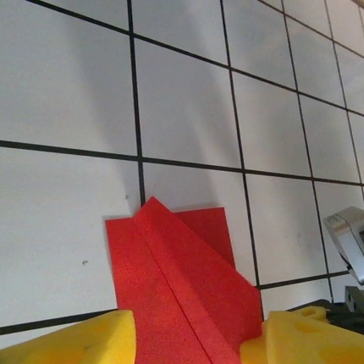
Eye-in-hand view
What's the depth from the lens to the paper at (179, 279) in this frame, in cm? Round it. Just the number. 23
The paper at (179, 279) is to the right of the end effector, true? no
